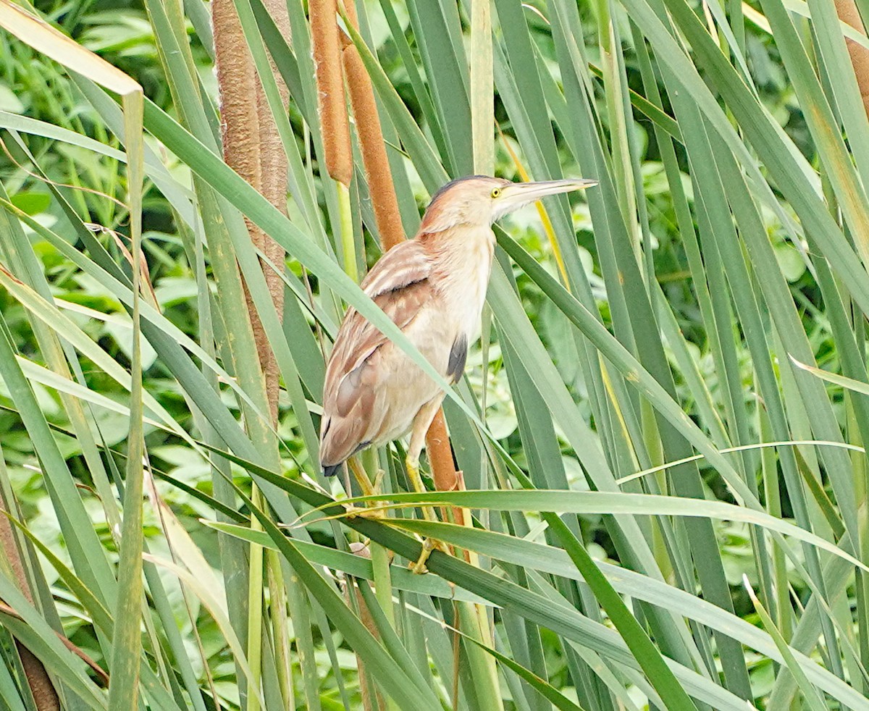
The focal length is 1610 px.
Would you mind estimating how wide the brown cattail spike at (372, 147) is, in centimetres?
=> 1.2 centimetres
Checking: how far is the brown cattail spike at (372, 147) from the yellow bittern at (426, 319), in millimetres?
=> 164 millimetres
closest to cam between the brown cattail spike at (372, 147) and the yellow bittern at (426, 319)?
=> the brown cattail spike
